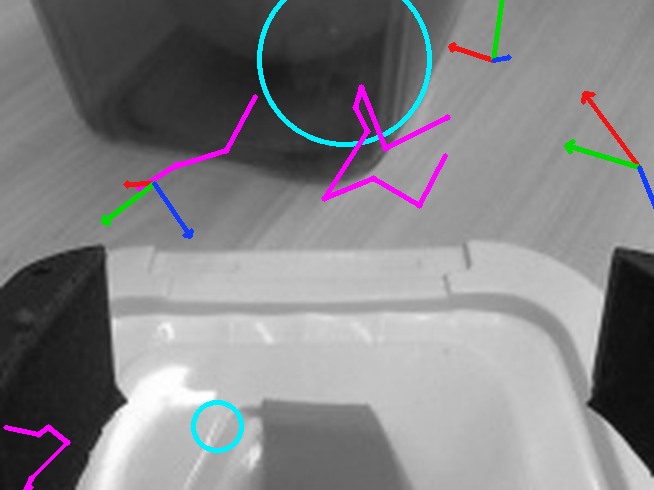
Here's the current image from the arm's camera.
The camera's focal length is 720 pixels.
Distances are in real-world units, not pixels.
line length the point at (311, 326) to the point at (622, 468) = 3.3 in
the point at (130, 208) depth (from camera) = 9.7 in
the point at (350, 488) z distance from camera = 4.9 in
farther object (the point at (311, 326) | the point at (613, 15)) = the point at (613, 15)
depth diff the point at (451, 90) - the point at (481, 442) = 5.3 in
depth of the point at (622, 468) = 6.3 in
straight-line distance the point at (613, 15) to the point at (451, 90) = 4.1 in
